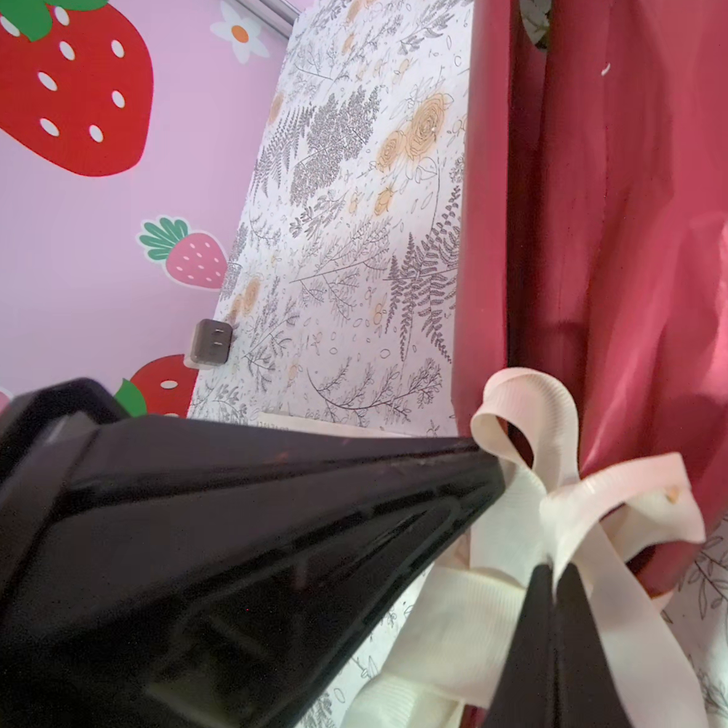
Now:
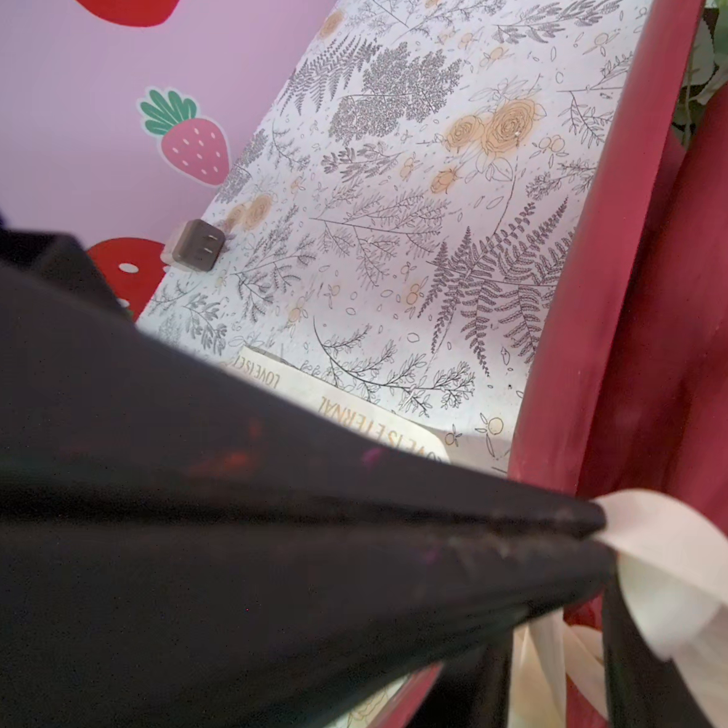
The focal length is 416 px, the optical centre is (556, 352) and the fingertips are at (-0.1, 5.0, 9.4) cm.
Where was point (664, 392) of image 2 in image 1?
[574, 302]
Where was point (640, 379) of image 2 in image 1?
[552, 300]
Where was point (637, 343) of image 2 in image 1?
[542, 266]
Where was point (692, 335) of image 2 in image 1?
[585, 236]
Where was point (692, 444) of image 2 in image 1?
[596, 328]
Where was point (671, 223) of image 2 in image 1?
[547, 135]
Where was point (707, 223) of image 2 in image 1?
[574, 118]
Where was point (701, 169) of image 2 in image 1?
[558, 65]
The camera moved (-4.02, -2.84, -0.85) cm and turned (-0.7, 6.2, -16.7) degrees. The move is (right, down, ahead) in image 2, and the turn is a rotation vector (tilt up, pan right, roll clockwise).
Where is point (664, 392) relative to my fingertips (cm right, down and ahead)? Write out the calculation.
Same point in image 1: (574, 302)
Lens distortion: small
Without the rotation = (574, 302) rotated by (0.7, -6.2, 16.7) degrees = (544, 298)
Disparity in x = 544 - 664 = -120 px
Pixels from centre = 544 - 556 = -12 px
Depth = (focal length · move right - pixels from centre · move ahead) / disparity = (416 · (-4.02) - (-12) · (-0.85)) / (-120) = (-1672.32 - 10.2) / (-120) = -1682.52 / (-120) = 14.0 cm
Right of the camera = (x - centre x) · depth / focal length = (664 - 556) · 14.0 / 416 = 3.6 cm
Down from the camera = (y - centre y) · depth / focal length = (392 - 352) · 14.0 / 416 = 1.3 cm
From the fingertips = (right, down, depth) - fingertips = (3.6, 1.3, 14.0) - (-0.1, 5.0, 9.4) = (3.7, -3.7, 4.6) cm
Between the fingers? no
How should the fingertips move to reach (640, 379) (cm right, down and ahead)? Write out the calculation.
Same point in image 1: (552, 300)
Lens distortion: small
Without the rotation = (552, 300) rotated by (0.7, -6.2, 16.7) degrees = (523, 289)
Disparity in x = 523 - 640 = -117 px
Pixels from centre = 523 - 556 = -33 px
Depth = (focal length · move right - pixels from centre · move ahead) / disparity = (416 · (-4.02) - (-33) · (-0.85)) / (-117) = (-1672.32 - 28.05) / (-117) = -1700.37 / (-117) = 14.5 cm
Right of the camera = (x - centre x) · depth / focal length = (640 - 556) · 14.5 / 416 = 2.9 cm
Down from the camera = (y - centre y) · depth / focal length = (379 - 352) · 14.5 / 416 = 0.9 cm
From the fingertips = (right, down, depth) - fingertips = (2.9, 0.9, 14.5) - (-0.1, 5.0, 9.4) = (3.0, -4.1, 5.1) cm
Between the fingers? no
